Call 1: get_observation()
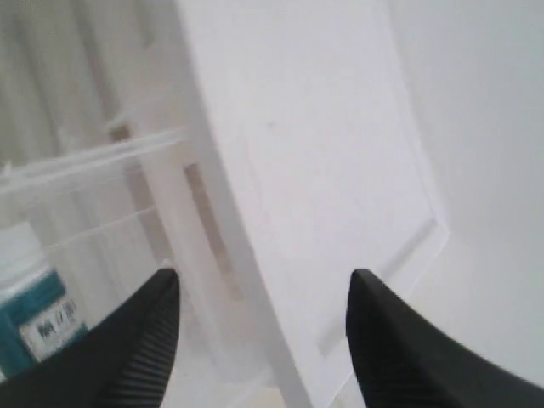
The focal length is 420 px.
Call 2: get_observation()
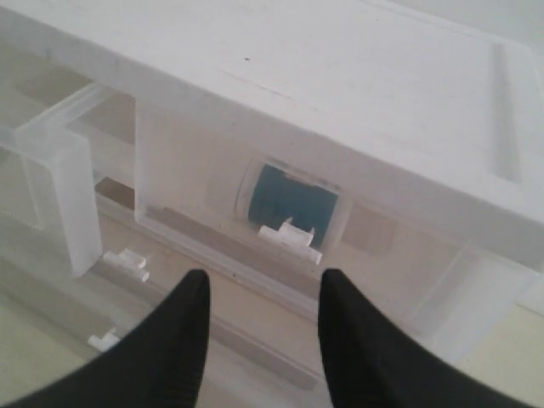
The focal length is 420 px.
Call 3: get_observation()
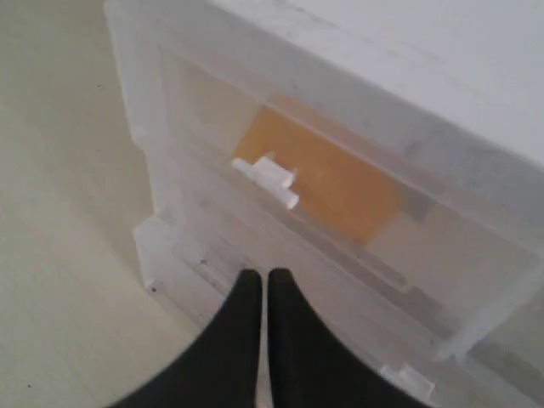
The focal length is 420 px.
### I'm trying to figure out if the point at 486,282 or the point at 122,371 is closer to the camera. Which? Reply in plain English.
Weighing the point at 486,282 against the point at 122,371 for camera distance, the nearer is the point at 486,282.

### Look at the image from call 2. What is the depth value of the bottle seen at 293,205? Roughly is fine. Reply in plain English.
The camera depth at the bottle seen at 293,205 is 19 cm.

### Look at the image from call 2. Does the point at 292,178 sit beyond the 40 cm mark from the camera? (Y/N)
N.

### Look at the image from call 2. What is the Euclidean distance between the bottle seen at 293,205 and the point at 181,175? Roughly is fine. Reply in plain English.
The point at 181,175 lies at a distance from the bottle seen at 293,205 of about 6 cm.

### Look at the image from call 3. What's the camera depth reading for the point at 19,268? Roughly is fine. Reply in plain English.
Looking through the camera, the point at 19,268 is about 31 cm away.

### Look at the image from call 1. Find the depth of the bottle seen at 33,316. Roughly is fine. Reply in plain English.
By my estimate, the bottle seen at 33,316 is 17 cm from the camera.

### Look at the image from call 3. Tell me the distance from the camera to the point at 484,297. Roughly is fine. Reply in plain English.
Relative to the camera, the point at 484,297 sits at a depth of 15 cm.

